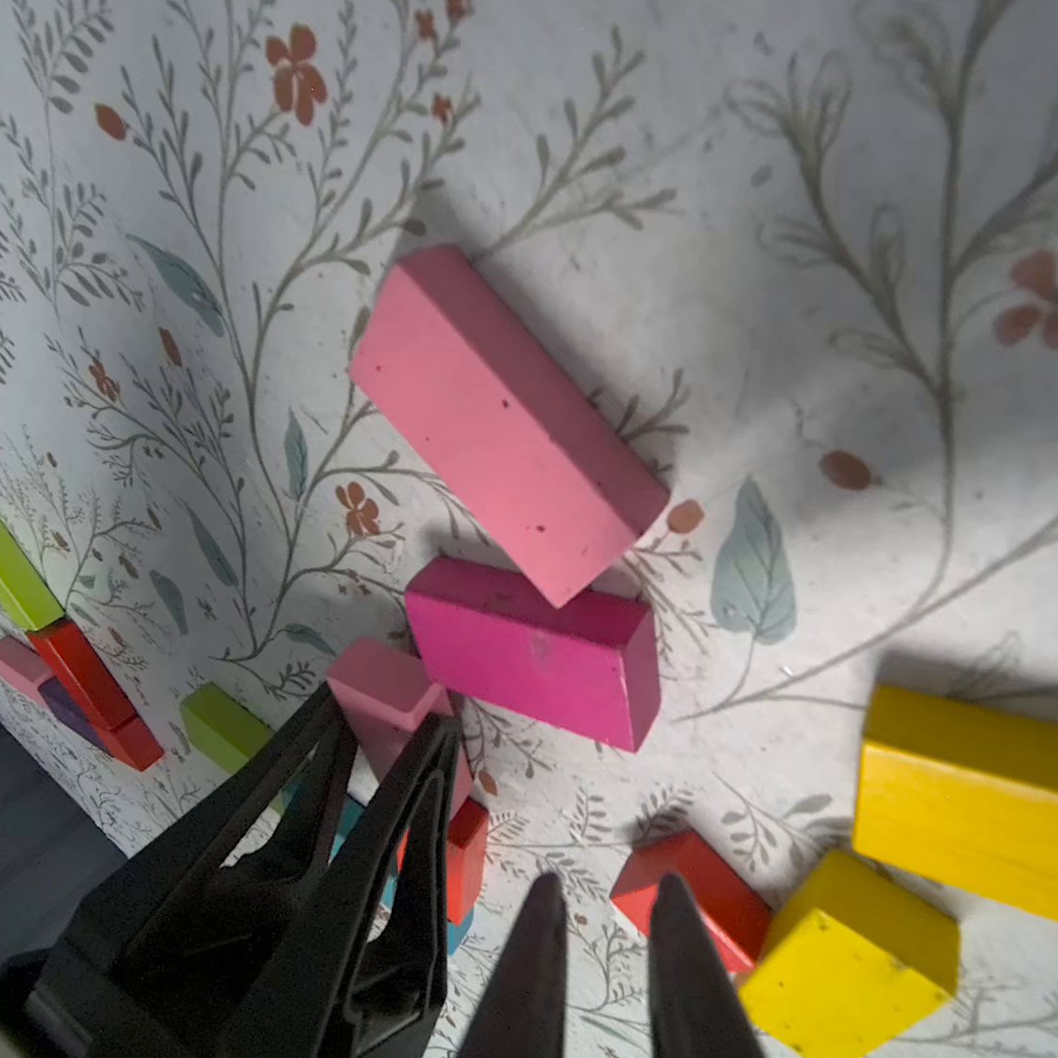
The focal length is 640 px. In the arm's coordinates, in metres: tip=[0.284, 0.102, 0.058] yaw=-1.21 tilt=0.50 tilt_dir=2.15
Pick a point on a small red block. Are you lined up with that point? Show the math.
Small red block: at (722, 894)
Going straight down, the gripper lands at: (737, 672)
Gap right in the picture ≈ 0.005 m (measured in the arm's xy plane; from this camera angle, the point appears left of the landing spot)
Gap up in the picture ≈ -0.066 m
Picture right, in the arm's axes = (cos(yaw), sin(yaw)) = (cos(-1.21), sin(-1.21)) = (0.353, -0.936)
Picture up, in the arm's axes = (-sin(yaw), cos(yaw)) = (0.936, 0.353)
Move = gap right * picture right + gap up * picture up = 0.005 * (0.353, -0.936) + (-0.066) * (0.936, 0.353) = (-0.060, -0.028) m
Target = tip + move = (0.284, 0.102) + (-0.060, -0.028) = (0.224, 0.074) m
Distance to move = sqrt((-0.060)^2 + (-0.028)^2) = 0.066 m
Lined up (within 0.02 m)? 0.066 >= 0.02, so no
